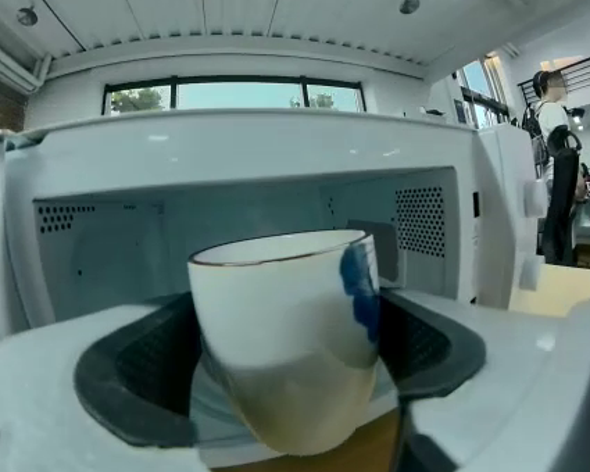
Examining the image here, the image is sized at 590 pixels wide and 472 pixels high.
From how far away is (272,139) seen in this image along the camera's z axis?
0.089m

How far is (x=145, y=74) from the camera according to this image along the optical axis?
1599mm

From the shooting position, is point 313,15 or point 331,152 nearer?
point 331,152

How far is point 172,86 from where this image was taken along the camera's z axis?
6.071 ft

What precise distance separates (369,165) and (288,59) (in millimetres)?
2811

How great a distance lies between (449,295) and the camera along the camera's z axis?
0.175m

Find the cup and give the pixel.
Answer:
[283, 339]

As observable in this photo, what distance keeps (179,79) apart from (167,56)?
361mm

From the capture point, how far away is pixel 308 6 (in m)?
1.267

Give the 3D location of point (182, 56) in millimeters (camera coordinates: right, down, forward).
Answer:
(-1219, -1904, 1553)

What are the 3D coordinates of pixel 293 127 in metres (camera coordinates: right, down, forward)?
(0.000, -0.052, 0.091)

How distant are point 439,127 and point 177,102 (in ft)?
9.189

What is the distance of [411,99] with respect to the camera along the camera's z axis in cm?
258.6

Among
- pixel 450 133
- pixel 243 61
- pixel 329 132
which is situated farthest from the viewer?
pixel 243 61

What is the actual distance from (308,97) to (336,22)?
1016 millimetres

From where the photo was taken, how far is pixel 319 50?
1.898 metres

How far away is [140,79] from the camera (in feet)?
5.429

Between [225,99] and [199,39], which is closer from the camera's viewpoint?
[199,39]
